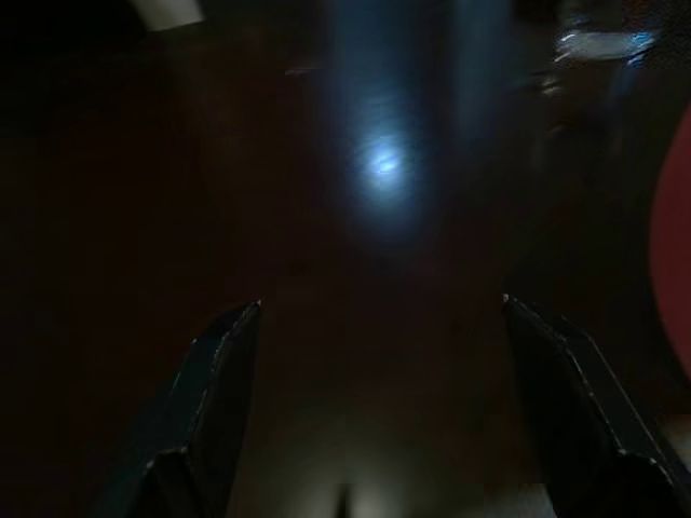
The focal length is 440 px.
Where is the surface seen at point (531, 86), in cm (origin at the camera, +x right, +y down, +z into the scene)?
(13.8, -13.6, 33.4)

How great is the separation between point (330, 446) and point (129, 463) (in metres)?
0.11

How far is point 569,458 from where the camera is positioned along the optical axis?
74mm

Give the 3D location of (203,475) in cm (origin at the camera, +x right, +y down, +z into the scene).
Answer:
(-2.4, 3.4, 6.9)

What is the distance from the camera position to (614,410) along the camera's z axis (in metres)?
0.07

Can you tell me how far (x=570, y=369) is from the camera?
76mm

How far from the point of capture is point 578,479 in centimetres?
7.1

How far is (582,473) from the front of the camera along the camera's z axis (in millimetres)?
70

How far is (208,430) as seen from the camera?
0.07 meters

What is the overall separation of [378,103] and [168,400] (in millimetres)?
320

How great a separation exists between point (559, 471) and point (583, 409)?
0.01 m

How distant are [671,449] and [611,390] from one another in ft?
0.04

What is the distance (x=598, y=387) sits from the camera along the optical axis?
2.81 inches

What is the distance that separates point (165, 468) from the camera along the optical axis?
6.3cm

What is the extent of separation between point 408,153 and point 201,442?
253mm

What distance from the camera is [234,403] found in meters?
0.09

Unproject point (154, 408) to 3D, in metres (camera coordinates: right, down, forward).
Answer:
(-0.032, 0.023, 0.069)
